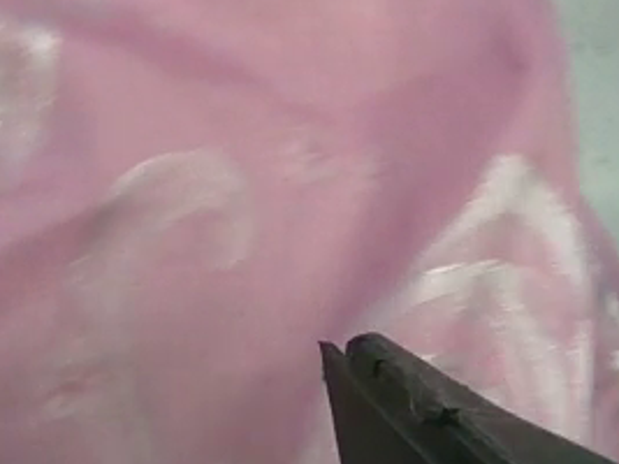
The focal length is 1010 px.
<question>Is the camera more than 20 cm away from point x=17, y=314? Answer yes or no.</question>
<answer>yes</answer>
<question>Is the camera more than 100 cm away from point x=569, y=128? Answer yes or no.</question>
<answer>no</answer>
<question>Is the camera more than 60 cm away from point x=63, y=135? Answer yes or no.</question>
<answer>no</answer>
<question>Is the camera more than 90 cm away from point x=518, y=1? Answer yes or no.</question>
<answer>no</answer>
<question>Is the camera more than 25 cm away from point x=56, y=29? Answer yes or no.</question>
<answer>yes</answer>
